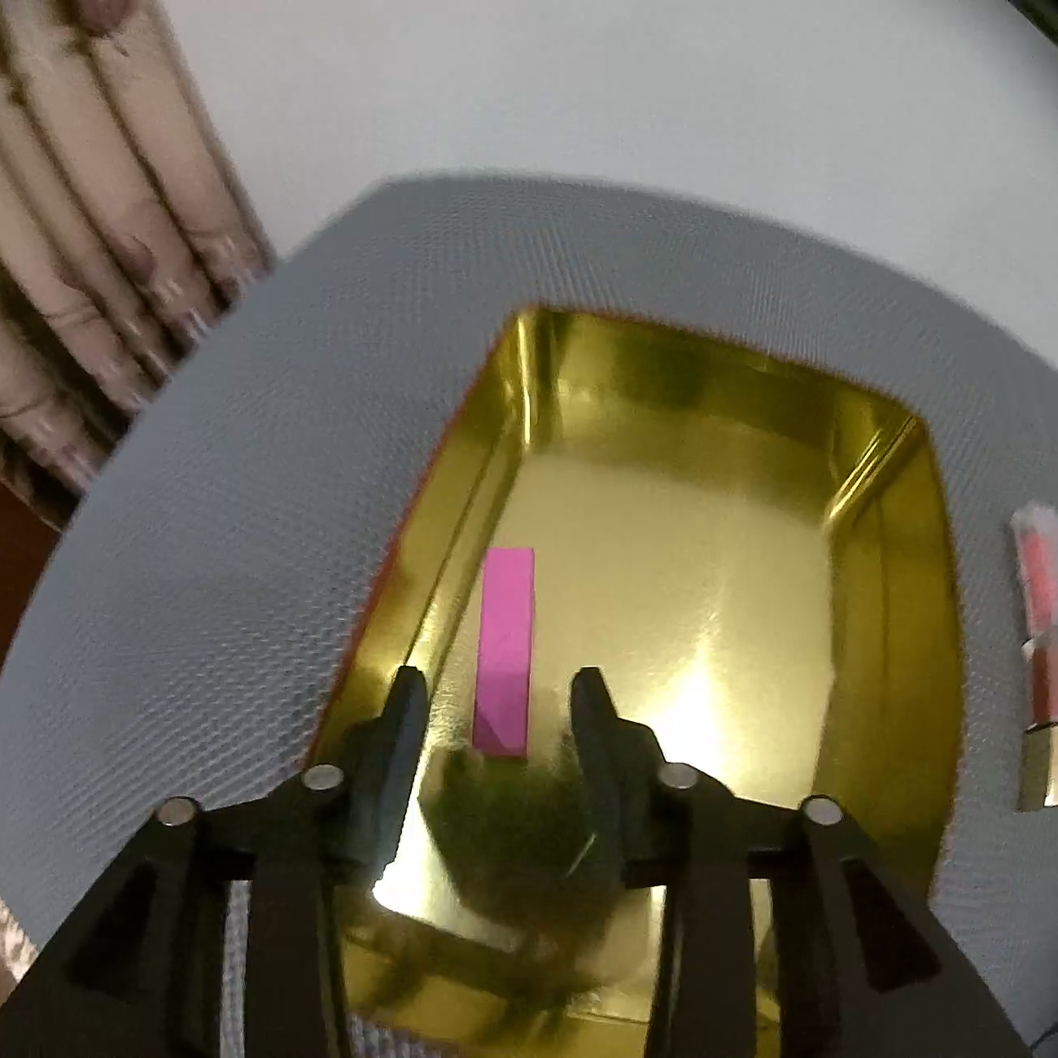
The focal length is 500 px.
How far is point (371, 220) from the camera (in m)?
0.347
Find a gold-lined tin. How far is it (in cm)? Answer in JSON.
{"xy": [900, 619], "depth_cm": 14.0}
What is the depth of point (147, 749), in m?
0.172
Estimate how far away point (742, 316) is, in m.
0.245
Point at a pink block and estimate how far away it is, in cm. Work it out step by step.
Position in the image: (505, 646)
Opposite edges: (499, 755), (509, 547)
Apparent size = √((509 - 499)² + (755 - 547)²) = 208 px
Actual size ≈ 6.7 cm
Depth = focal length × actual size / apparent size = 500 × 6.7 / 208 = 16.1 cm
